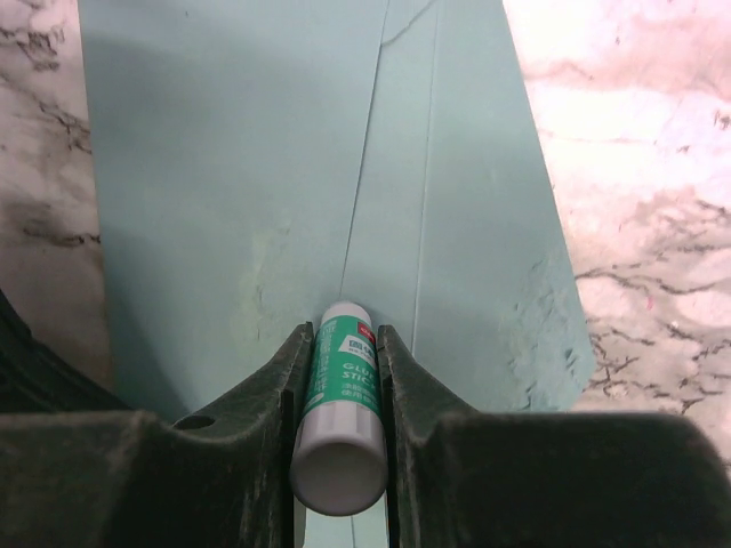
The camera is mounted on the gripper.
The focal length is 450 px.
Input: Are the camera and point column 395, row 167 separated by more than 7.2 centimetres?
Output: Yes
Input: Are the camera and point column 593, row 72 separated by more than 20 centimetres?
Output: No
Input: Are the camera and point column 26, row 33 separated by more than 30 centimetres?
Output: No
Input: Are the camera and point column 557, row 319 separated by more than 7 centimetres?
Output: Yes
